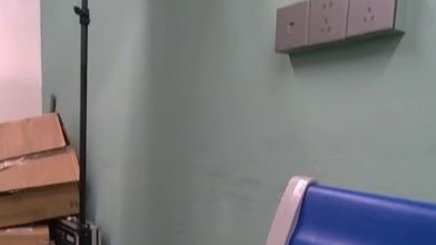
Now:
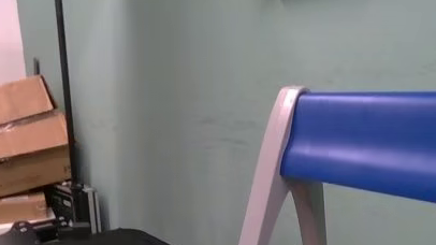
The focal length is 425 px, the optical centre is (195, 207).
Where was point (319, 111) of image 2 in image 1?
[327, 205]
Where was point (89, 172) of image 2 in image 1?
[94, 209]
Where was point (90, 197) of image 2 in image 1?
[94, 234]
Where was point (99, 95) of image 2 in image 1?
[112, 137]
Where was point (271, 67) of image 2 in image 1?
[280, 131]
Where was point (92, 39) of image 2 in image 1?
[111, 84]
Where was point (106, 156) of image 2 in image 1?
[113, 196]
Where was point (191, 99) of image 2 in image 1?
[202, 152]
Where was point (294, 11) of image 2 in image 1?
[306, 83]
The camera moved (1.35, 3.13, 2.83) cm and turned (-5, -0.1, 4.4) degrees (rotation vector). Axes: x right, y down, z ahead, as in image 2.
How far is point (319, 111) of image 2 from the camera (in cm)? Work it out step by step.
Same point in image 1: (327, 205)
Lens distortion: small
Corrected for the turn = (327, 205) rotated by (5, 0.1, -4.4) degrees = (327, 158)
Shift in y = 158 - 111 = 47 px
Pixels from centre = 158 - 207 = -49 px
Depth = (focal length · move down - pixels from centre · move ahead) / shift = (425 · 3.13 - (-49) · 2.83) / 47 = (1330.25 - (-138.67)) / 47 = 1468.92 / 47 = 31.3 cm
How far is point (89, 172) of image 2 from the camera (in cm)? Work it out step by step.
Same point in image 1: (94, 209)
Lens distortion: small
Corrected for the turn = (94, 209) rotated by (5, 0.1, -4.4) degrees = (94, 180)
Shift in y = 180 - 172 = 8 px, too small to triangulate
Depth by eye ≈ 181.5 cm
